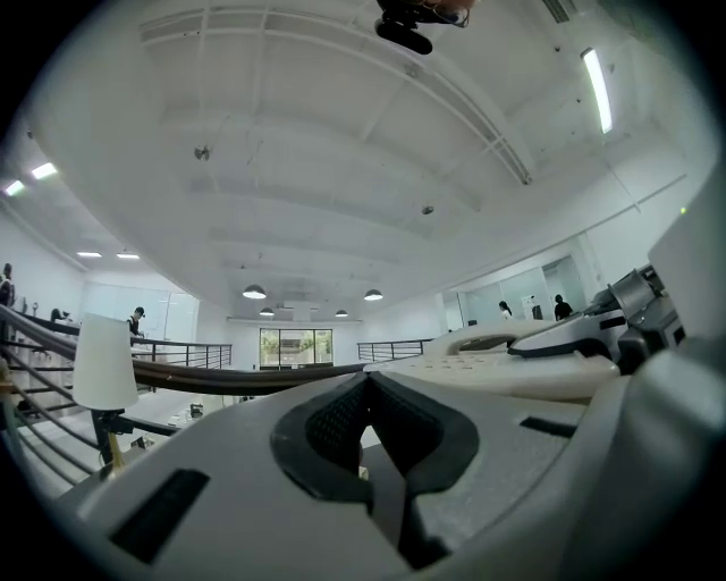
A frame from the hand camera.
What is the distance between the camera and the surface at (241, 178)?
1) 2.29 m
2) 5.03 m
1
How far is the surface at (305, 209) from where the picture was taken?
1) 5.10 m
2) 3.22 m
3) 8.07 m
2
Determine whether the surface at (478, 145) or the surface at (487, 234) is closer to the camera.
1) the surface at (487, 234)
2) the surface at (478, 145)
2
Please determine how far apart the surface at (423, 234) and the surface at (456, 249) are.
1) 0.95 m
2) 1.43 m
1
Please tell me the depth of the surface at (245, 193) as seen from the camera.
1) 4.34 m
2) 2.61 m
3) 1.56 m
4) 0.94 m
2
Tell me the distance between the surface at (478, 145) and the surface at (245, 193).
1) 10.68 m
2) 6.62 m
3) 17.21 m
4) 4.11 m
4
